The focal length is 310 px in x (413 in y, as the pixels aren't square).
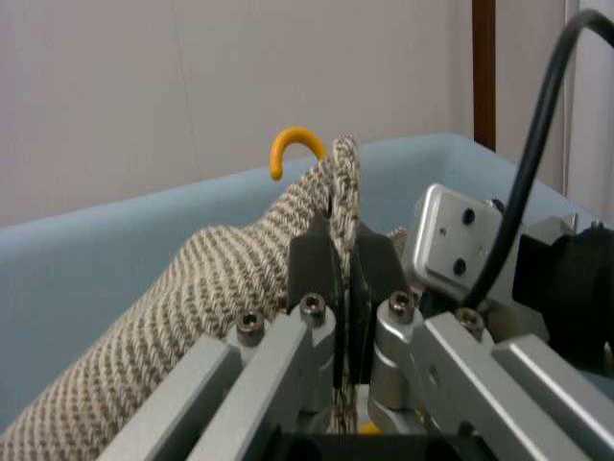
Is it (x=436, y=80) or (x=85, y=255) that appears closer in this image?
(x=85, y=255)

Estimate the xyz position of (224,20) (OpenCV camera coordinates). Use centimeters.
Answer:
(-17.9, -35.9, 69.9)

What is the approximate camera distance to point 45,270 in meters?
0.568

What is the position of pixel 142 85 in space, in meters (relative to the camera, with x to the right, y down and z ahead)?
(-0.355, -0.241, 0.678)

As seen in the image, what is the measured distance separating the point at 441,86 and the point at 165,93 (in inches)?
28.43

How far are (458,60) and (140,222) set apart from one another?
87.1 centimetres

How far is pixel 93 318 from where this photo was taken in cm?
59.3

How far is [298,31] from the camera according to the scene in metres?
0.742

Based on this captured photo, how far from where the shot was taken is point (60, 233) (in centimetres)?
57.9

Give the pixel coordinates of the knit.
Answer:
(192,287)

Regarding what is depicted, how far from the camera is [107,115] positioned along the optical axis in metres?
0.669

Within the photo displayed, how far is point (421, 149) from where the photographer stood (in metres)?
0.698

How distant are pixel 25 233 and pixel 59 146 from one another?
0.525 feet

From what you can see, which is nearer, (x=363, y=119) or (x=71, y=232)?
(x=71, y=232)

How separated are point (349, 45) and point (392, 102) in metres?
0.163

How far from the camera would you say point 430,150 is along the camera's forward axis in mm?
701

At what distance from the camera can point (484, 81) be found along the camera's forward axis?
2.399ft
